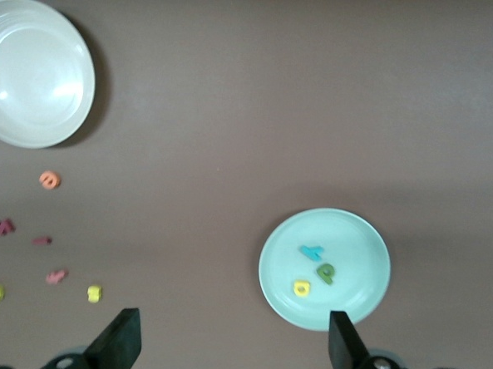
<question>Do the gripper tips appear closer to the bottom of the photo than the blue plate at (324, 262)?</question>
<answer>Yes.</answer>
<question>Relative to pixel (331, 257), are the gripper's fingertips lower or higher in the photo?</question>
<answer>Lower.</answer>
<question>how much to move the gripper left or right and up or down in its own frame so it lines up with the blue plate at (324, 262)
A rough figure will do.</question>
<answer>Right: 5 inches and down: 3 inches.</answer>
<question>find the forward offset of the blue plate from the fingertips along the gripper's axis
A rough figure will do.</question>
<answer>13 inches.</answer>
